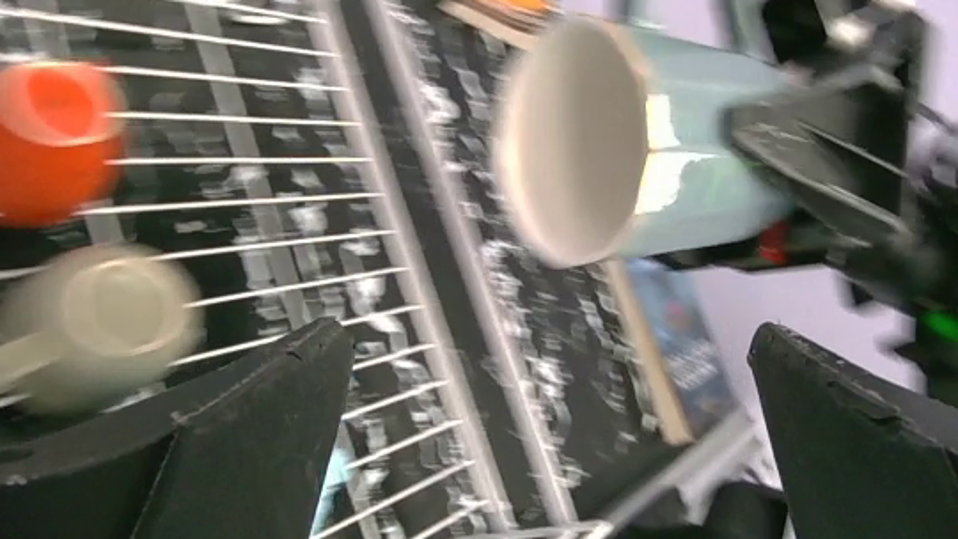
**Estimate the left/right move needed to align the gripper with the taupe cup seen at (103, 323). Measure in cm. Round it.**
left by 17

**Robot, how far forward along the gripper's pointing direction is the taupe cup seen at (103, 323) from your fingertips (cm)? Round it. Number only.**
7

